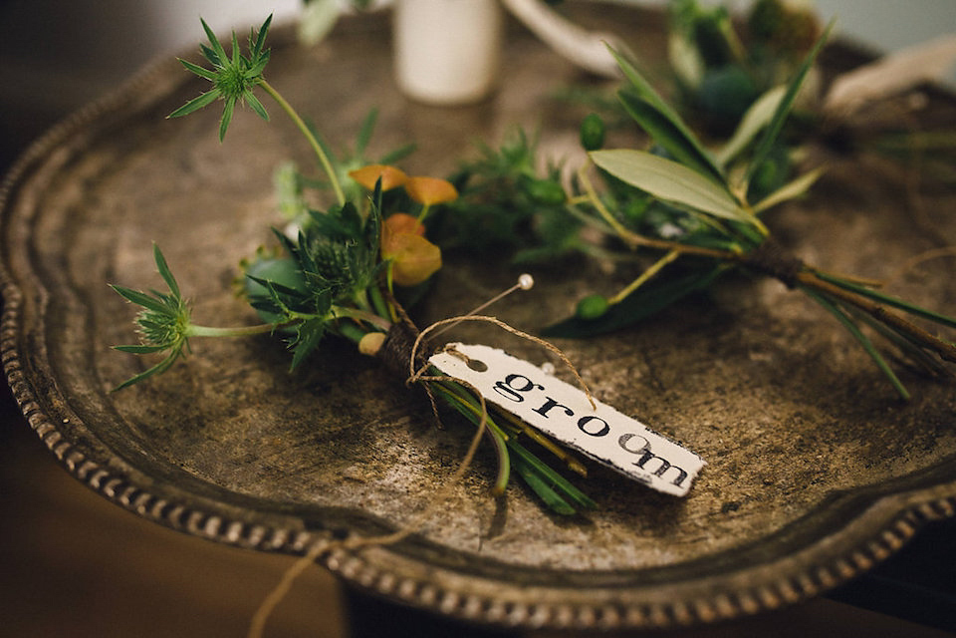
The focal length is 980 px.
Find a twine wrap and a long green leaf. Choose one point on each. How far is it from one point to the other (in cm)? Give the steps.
Twine wrap: pixel (775, 262), depth ≈ 24.7 cm
Long green leaf: pixel (637, 305), depth ≈ 25.2 cm
Gap across the image ≈ 3.6 cm
Depth gap = 25.2 - 24.7 = 0.5 cm
Straight-line distance = sqrt(gap across the image^2 + depth gap^2) = sqrt(3.6^2 + 0.5^2) = 3.6 cm
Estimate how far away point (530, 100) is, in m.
0.363
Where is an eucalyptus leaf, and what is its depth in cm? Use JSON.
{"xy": [670, 182], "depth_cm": 23.8}
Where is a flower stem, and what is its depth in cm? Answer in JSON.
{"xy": [309, 138], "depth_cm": 23.1}
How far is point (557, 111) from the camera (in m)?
0.356
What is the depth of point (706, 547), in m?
0.201
